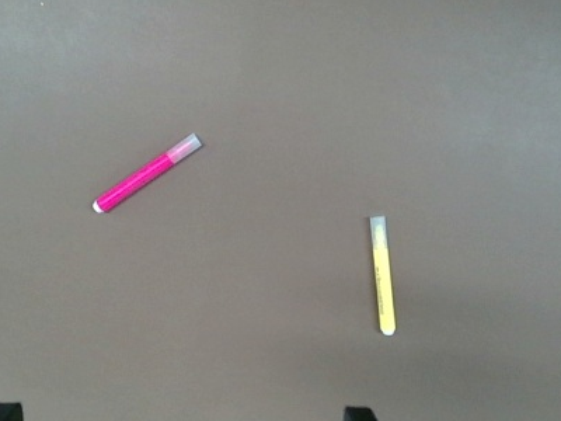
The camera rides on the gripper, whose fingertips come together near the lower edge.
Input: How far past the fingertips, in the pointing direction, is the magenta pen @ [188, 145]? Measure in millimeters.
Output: 425 millimeters
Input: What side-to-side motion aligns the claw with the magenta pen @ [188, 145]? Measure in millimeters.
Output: 24 millimeters to the left
